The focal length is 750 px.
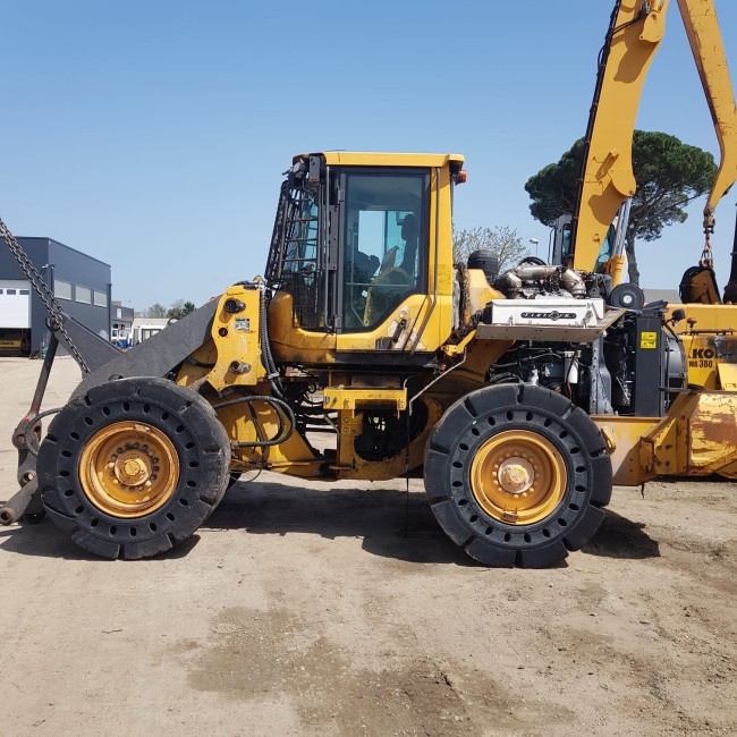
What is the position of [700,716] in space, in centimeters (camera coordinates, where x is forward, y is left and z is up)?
(359, -159, -167)

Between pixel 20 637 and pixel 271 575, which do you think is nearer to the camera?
pixel 20 637

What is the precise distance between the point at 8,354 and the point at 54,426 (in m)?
39.0

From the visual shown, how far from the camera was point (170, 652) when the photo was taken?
13.8ft

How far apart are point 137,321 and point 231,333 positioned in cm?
7653

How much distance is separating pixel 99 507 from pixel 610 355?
4612mm

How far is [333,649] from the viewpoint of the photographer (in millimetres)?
4293

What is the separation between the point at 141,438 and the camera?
6.00m

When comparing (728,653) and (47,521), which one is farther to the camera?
(47,521)

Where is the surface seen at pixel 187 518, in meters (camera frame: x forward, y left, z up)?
(5.83, 1.41, -1.17)

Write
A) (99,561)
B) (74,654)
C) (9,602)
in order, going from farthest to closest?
(99,561) > (9,602) > (74,654)

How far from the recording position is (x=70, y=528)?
584 cm

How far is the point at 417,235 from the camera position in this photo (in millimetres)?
6164

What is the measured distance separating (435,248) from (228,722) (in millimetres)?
3923

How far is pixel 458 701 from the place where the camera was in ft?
12.2

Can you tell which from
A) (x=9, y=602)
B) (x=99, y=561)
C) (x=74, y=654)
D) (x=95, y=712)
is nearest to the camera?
(x=95, y=712)

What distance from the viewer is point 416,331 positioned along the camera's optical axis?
20.3 ft

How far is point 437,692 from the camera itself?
3.81 metres

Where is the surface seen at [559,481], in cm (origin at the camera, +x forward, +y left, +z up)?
(589, -151, -89)

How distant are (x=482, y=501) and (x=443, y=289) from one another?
68.5 inches

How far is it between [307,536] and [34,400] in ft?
9.09

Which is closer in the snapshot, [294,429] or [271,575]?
[271,575]

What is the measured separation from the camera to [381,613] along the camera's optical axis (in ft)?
15.9
